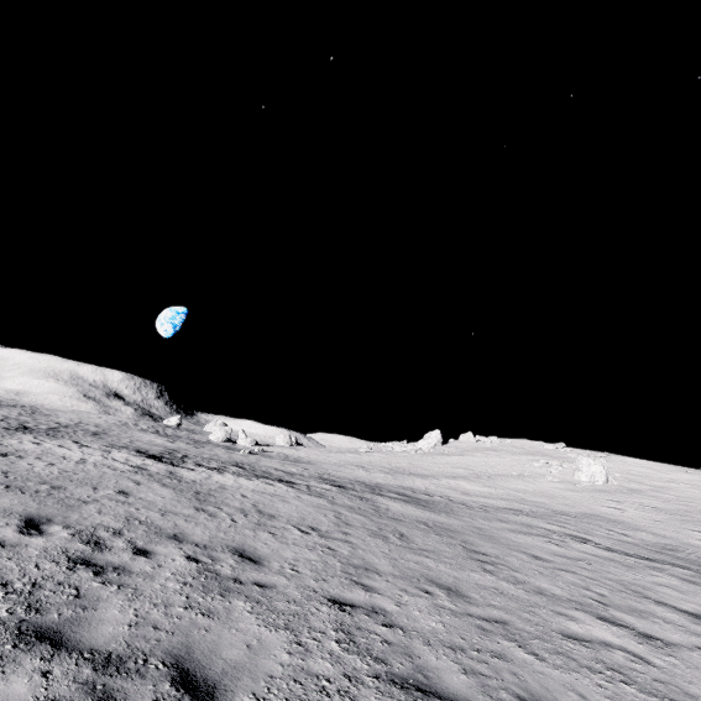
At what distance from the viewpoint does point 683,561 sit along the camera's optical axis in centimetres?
1497

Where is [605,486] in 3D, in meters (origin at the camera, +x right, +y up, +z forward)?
(22.63, -12.28, 34.82)

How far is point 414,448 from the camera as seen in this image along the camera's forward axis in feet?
181

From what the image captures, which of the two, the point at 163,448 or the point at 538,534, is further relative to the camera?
the point at 163,448

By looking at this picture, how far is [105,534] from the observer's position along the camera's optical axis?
756cm

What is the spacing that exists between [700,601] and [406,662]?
10.5 metres

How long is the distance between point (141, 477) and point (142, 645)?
36.8 feet

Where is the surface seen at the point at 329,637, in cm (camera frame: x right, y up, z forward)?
(-28, -386, 523)

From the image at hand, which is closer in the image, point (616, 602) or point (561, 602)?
point (561, 602)

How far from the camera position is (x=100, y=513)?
8855 millimetres

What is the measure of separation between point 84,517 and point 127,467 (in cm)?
815

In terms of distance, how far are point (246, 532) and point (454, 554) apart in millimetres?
5754

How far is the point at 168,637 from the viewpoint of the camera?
4.53 metres

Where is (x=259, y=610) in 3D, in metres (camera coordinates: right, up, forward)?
(-1.31, -3.75, 5.63)

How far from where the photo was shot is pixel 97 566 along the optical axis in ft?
19.9

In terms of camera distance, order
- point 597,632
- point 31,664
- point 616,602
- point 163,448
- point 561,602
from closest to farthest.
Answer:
1. point 31,664
2. point 597,632
3. point 561,602
4. point 616,602
5. point 163,448

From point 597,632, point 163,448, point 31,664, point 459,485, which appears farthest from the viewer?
point 459,485

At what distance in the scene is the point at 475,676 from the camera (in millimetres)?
4913

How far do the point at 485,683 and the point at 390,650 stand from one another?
3.94 ft

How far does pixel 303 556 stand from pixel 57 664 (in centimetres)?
527

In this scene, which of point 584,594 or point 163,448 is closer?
point 584,594

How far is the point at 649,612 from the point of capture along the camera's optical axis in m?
8.77

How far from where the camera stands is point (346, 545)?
10.0 m
